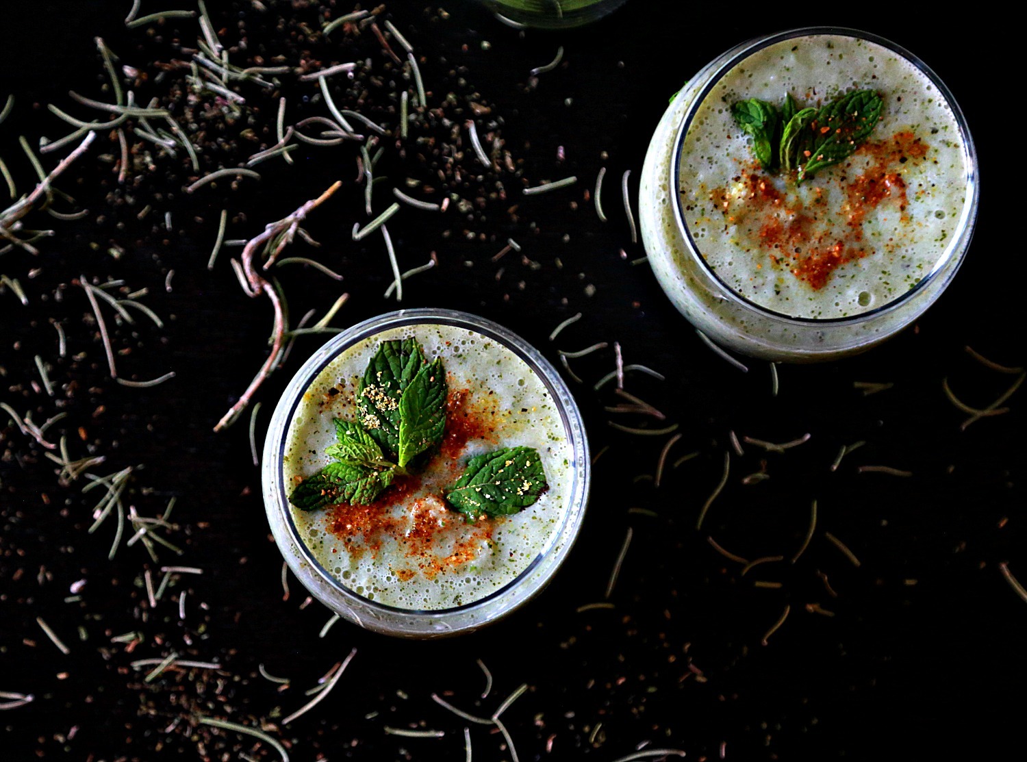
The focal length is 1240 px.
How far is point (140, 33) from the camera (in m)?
0.332
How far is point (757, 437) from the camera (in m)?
0.331
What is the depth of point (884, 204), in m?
0.298
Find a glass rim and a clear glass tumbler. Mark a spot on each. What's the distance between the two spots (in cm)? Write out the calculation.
Glass rim: pixel (568, 425), depth ~ 30.5 cm
Clear glass tumbler: pixel (716, 258), depth ~ 29.8 cm
Offset in the image plane ~ 5.4 cm
Depth offset = 30.5 - 29.8 = 0.7 cm
Distance = sqrt(offset in the image plane**2 + depth offset**2) = sqrt(5.4**2 + 0.7**2) = 5.4 cm
